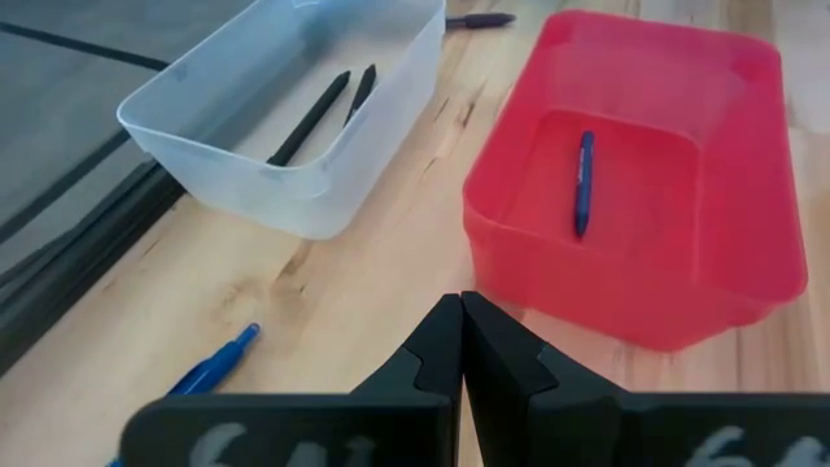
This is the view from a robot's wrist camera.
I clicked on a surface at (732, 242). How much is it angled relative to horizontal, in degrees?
88 deg
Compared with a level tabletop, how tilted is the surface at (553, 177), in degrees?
0 deg
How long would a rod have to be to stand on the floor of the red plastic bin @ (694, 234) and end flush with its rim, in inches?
2.5 inches
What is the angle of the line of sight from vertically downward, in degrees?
37 deg
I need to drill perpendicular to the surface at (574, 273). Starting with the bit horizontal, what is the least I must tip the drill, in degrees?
4 deg
